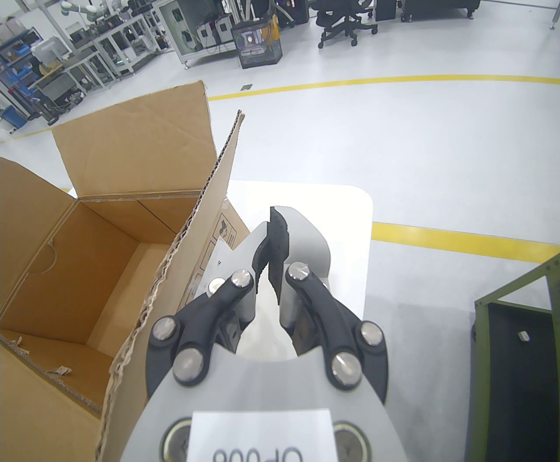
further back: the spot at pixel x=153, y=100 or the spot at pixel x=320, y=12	spot at pixel x=320, y=12
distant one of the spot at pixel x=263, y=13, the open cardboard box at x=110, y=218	spot at pixel x=263, y=13
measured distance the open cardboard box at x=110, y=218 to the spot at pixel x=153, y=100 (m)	0.3
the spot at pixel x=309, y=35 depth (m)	2.6
